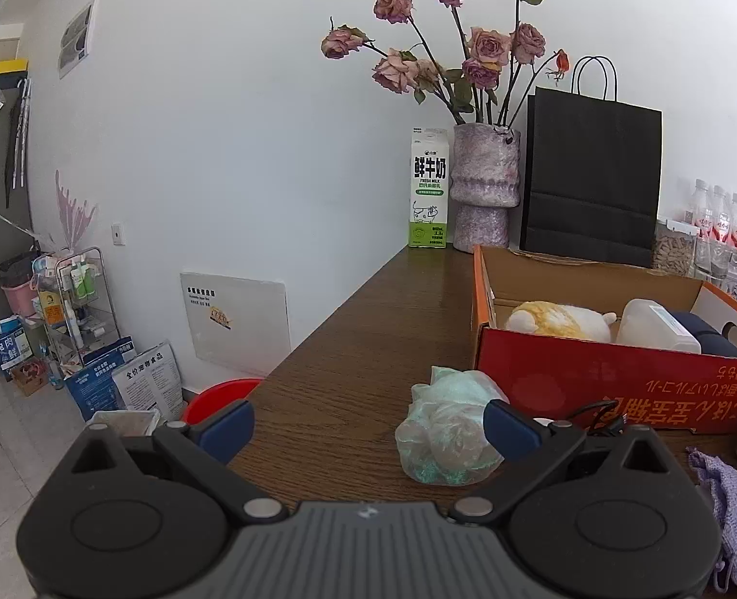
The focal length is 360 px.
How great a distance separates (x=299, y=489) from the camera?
180mm

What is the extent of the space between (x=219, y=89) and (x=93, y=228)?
0.94m

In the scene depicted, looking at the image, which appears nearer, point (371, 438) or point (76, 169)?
point (371, 438)

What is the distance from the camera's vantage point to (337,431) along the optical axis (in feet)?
0.75

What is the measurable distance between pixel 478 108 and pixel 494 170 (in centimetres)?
11.7

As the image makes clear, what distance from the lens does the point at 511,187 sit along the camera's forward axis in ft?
1.98

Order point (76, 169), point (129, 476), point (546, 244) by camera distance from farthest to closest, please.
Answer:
point (76, 169)
point (546, 244)
point (129, 476)

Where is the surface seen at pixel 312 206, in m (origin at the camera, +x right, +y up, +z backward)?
(-0.138, 0.232, -0.870)

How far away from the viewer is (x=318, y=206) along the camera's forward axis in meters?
0.86

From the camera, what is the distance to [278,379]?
0.28m

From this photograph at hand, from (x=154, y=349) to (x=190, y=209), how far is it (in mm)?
579

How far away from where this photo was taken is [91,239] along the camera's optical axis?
1278 millimetres

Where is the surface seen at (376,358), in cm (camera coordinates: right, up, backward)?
(0.7, -5.2, -31.7)

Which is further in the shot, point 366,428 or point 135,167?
point 135,167

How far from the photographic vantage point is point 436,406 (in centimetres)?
17.6

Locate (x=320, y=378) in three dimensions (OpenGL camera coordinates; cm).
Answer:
(-3.9, -6.4, -28.8)

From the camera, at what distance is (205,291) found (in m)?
1.10

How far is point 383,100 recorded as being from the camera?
72.1 cm

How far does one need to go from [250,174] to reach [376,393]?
816 mm

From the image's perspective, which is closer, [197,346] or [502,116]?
[502,116]

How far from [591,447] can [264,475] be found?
0.579ft

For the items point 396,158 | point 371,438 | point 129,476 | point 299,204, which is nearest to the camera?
point 129,476

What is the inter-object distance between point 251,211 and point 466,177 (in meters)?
0.59
